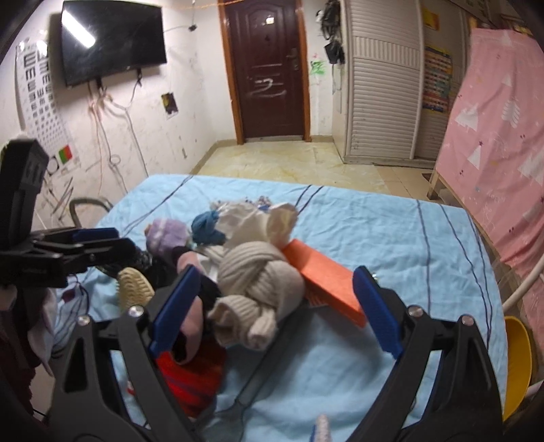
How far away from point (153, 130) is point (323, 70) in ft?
5.898

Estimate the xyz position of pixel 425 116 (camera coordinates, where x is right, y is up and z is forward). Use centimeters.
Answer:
(147.9, 96.3, 150.0)

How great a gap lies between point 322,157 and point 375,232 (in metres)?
1.958

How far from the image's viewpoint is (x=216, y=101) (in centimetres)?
215.5

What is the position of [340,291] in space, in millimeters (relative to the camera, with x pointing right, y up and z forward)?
(43, -52, 129)

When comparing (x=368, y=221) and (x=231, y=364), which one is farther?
(x=368, y=221)

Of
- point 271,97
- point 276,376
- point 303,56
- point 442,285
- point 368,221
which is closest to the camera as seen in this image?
point 276,376

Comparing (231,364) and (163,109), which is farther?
(163,109)

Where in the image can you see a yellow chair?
[516, 364]

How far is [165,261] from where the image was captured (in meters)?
0.170

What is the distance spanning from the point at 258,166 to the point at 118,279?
1.916 m

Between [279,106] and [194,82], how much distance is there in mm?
1018

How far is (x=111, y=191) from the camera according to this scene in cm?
90.1

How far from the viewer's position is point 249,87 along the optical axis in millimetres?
2081

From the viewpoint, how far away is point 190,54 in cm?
157.4

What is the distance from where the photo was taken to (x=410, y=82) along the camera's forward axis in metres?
1.296

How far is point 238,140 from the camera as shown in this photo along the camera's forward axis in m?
2.462

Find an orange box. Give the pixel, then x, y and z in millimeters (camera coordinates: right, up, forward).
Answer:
[322,282], at (33, -48, 139)

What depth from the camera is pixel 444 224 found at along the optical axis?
0.209m
